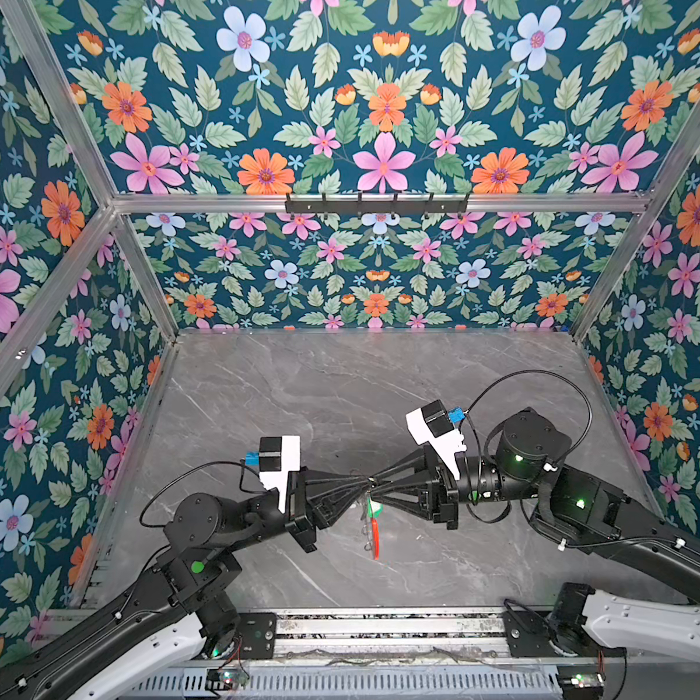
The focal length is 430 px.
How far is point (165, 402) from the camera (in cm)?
109.1
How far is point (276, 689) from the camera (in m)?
0.711
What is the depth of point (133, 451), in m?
1.046
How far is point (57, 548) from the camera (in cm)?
81.7
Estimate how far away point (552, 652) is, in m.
0.735
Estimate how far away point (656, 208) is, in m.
0.947
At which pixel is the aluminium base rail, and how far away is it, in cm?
(338, 637), 76.9 cm
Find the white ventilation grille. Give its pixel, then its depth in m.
(480, 682), 0.716 m
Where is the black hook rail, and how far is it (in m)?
(431, 207), 0.932 m
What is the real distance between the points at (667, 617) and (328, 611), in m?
0.521
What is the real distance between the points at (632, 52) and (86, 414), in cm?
125.8
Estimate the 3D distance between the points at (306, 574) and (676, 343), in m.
0.901
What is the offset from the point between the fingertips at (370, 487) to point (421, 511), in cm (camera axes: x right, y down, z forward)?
6.1, 2.5, -1.9
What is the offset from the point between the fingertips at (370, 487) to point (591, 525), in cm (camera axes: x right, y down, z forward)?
23.6, 2.0, -7.9
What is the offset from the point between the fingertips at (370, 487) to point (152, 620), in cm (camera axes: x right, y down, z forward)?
-25.1, 13.7, -5.5
